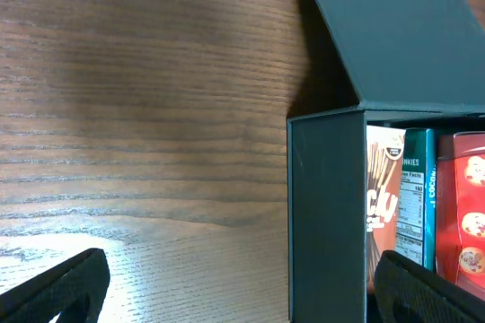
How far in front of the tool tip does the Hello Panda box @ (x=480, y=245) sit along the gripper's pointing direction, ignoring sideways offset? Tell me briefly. Estimated 0.101 m.
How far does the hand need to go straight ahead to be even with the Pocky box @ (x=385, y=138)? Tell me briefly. Approximately 0.156 m.
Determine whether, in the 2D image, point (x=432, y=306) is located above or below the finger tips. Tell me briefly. Point (x=432, y=306) appears below the finger tips in the 2D image.
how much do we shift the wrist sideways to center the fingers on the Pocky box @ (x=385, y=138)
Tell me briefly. Maybe 0.123 m right.
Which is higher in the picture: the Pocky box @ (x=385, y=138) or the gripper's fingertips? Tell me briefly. The Pocky box @ (x=385, y=138) is higher in the picture.
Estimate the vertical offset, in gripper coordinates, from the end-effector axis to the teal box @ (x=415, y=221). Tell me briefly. Go 0.090 m down.
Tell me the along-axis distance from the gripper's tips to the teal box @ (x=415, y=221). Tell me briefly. Around 0.139 m to go.
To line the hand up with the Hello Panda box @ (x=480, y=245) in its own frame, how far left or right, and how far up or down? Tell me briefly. Move 0.186 m right and 0.084 m down.
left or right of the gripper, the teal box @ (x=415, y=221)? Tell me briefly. Right, no doubt.
